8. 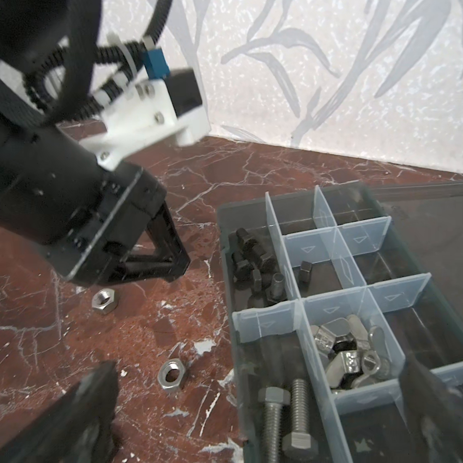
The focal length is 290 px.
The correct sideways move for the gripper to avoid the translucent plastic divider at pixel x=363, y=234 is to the left.
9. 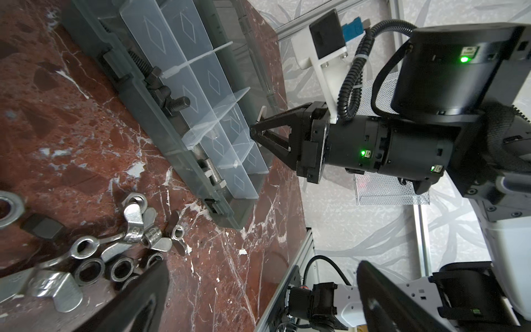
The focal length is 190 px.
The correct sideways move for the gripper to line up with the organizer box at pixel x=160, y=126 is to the left.
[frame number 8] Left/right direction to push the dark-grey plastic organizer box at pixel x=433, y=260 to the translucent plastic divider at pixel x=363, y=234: left.
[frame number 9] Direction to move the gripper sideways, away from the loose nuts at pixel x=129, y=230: right.
